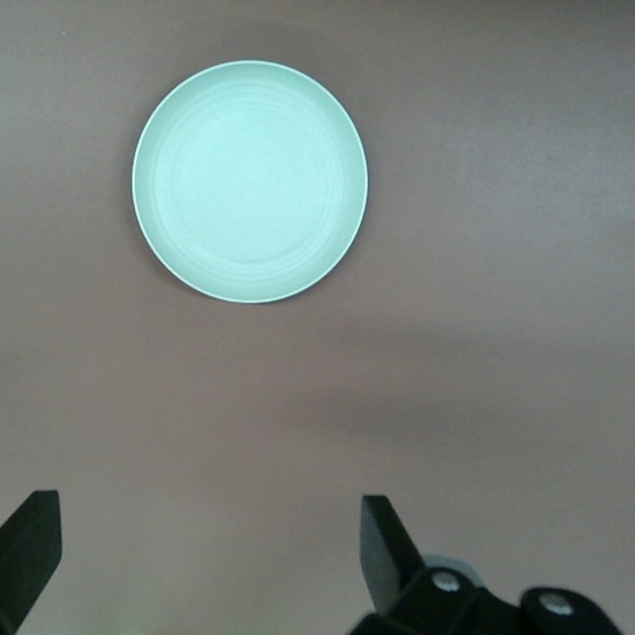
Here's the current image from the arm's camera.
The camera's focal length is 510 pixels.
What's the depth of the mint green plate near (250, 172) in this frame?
507 mm
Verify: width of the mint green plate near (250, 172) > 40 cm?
Nope
